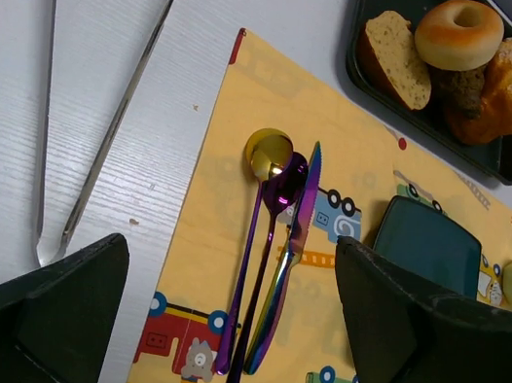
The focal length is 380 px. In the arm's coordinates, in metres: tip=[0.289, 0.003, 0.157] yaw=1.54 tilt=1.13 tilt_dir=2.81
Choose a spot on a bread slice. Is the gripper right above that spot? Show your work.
Bread slice: at (394, 68)
Going straight down, the gripper lands at: (129, 252)
Error right in the picture: about 0.260 m
Error up in the picture: about 0.197 m
Picture right, in the arm's axes = (cos(yaw), sin(yaw)) = (cos(1.54), sin(1.54)) = (0.031, 1.000)
Picture up, in the arm's axes = (-sin(yaw), cos(yaw)) = (-1.000, 0.031)
Move = error right * picture right + error up * picture up = 0.260 * (0.031, 1.000) + 0.197 * (-1.000, 0.031) = (-0.189, 0.266) m
Goal = tip + move = (0.289, 0.003) + (-0.189, 0.266) = (0.100, 0.269) m
Distance to move = sqrt((-0.189)^2 + 0.266^2) = 0.326 m
Lined up (within 0.02 m)? 0.326 >= 0.02, so no
